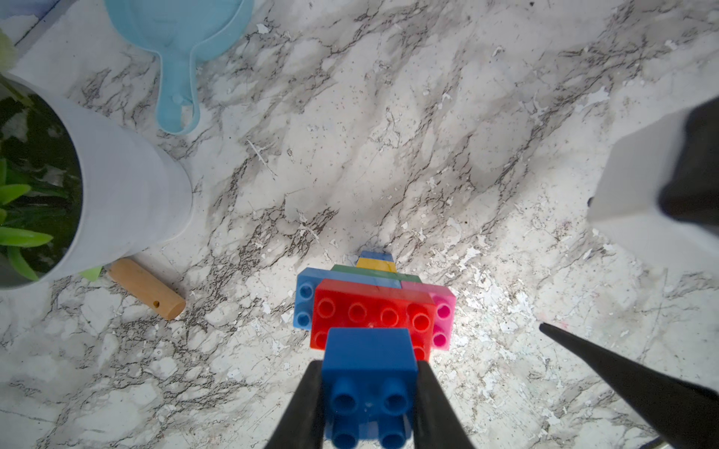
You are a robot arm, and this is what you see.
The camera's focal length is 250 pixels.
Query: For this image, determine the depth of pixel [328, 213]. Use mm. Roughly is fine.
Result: Close to 264 mm.
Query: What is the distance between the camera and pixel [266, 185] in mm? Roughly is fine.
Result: It's about 266 mm away.
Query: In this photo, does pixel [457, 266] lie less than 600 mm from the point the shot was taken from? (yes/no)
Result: Yes
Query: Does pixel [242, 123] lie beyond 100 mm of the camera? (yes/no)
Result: Yes
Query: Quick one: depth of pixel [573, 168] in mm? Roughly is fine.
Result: It's 247 mm away.
